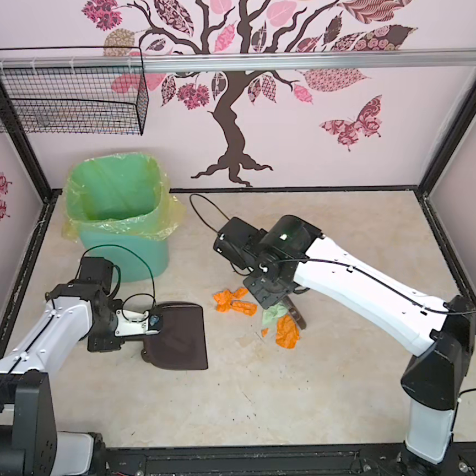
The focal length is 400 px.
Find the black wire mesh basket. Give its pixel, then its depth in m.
(59, 91), 0.964 m
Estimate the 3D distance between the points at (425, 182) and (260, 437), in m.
0.91
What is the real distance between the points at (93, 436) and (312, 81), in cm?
91.7
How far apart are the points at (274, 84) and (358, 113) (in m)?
0.26
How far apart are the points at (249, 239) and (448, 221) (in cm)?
87.0
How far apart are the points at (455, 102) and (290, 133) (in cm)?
44.1
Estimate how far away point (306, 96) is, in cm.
105.5
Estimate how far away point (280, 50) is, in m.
0.95
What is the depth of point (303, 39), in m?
0.93
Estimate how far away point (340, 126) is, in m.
1.13
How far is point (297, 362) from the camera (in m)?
0.90
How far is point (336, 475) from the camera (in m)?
0.77
